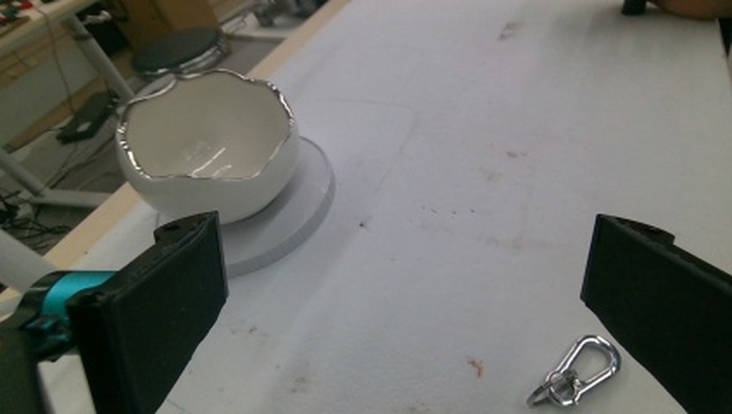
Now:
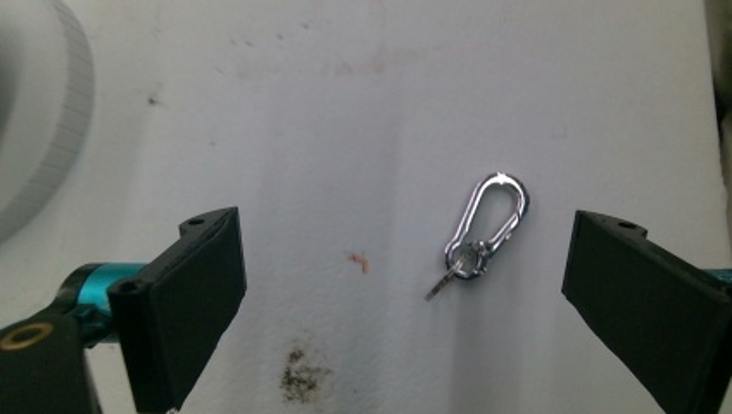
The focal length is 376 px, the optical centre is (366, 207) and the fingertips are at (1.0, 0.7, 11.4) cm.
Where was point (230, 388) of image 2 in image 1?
out of view
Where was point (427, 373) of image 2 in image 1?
out of view
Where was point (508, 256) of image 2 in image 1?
[599, 401]
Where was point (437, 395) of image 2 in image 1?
out of view
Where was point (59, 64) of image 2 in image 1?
[321, 190]
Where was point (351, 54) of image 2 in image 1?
[499, 233]
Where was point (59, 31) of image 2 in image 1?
[328, 176]
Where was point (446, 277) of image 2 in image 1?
[545, 399]
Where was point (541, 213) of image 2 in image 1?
[631, 376]
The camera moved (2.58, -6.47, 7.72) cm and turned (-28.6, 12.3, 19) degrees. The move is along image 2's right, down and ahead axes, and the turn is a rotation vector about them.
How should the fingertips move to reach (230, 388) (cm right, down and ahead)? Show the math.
Match in image 1: out of view, so can't triangulate
Estimated depth ≈ 16.3 cm
Right of the camera ≈ -5.9 cm
Down from the camera ≈ 8.0 cm
From the fingertips = (right, down, depth) - fingertips = (-5.9, 8.0, 16.3) - (1.0, 0.7, 11.4) = (-6.9, 7.3, 4.9) cm
Between the fingers? no
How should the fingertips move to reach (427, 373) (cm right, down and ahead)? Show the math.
Match in image 1: out of view, so can't triangulate
Estimated depth ≈ 15.4 cm
Right of the camera = (x - centre x) · depth / focal length = (427 - 366) · 15.4 / 376 = 2.5 cm
Down from the camera = (y - centre y) · depth / focal length = (373 - 207) · 15.4 / 376 = 6.8 cm
From the fingertips = (right, down, depth) - fingertips = (2.5, 6.8, 15.4) - (1.0, 0.7, 11.4) = (1.5, 6.1, 4.0) cm
Between the fingers? no
